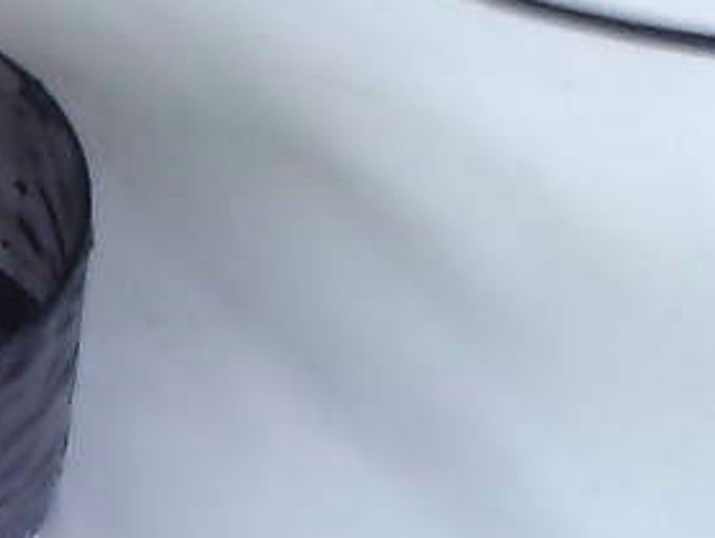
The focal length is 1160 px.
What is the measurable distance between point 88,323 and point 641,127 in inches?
7.10

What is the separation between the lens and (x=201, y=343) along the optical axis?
295 millimetres

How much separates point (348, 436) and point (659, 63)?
0.18 meters

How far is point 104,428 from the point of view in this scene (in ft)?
0.92

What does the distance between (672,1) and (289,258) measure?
0.18 metres

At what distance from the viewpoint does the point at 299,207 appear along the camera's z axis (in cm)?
32.2

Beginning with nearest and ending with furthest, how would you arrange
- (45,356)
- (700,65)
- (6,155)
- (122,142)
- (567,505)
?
(45,356), (6,155), (567,505), (122,142), (700,65)

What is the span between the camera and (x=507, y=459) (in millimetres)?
296

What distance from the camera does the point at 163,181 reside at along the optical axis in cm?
31.8

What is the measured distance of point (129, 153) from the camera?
32.0 cm

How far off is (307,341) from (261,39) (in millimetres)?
101

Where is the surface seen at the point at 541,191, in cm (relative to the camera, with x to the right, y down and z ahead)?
(5.4, -2.3, 34.3)

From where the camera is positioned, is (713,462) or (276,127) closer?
(713,462)

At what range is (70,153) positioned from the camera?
0.676 feet

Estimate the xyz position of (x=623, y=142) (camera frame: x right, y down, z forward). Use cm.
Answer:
(8.4, -4.0, 36.0)

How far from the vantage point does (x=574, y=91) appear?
0.37 metres

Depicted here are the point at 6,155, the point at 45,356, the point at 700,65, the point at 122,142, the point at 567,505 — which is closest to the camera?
the point at 45,356

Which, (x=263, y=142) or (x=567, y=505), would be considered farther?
(x=263, y=142)

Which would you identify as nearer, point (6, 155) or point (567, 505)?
point (6, 155)

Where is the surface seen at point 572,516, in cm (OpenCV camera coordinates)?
(5.3, 6.1, 29.1)

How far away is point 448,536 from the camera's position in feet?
0.93

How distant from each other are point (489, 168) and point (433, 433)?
0.288 feet

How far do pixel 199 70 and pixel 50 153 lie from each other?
0.423 feet
